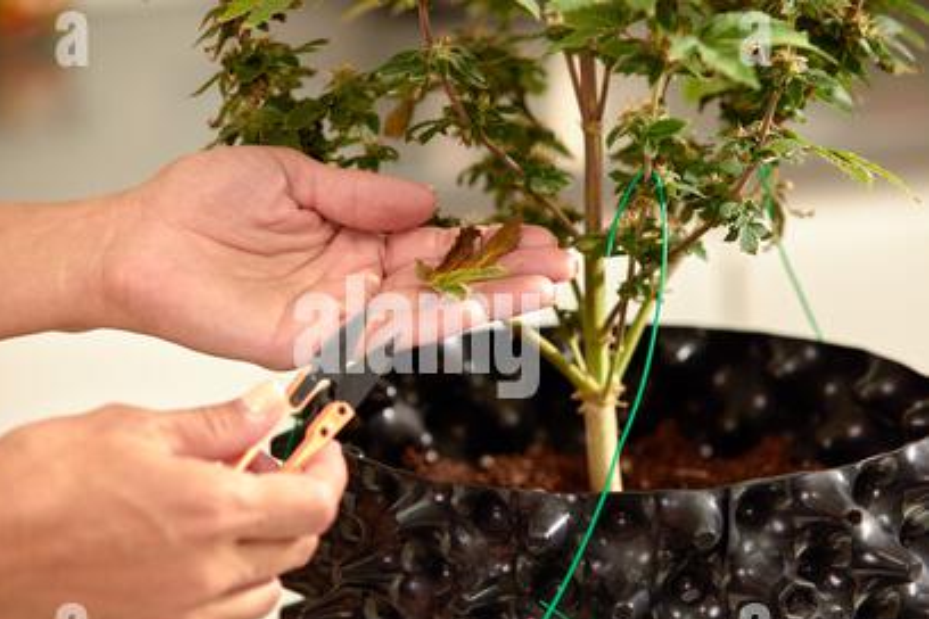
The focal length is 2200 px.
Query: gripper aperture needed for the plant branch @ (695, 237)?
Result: 0.005 m.
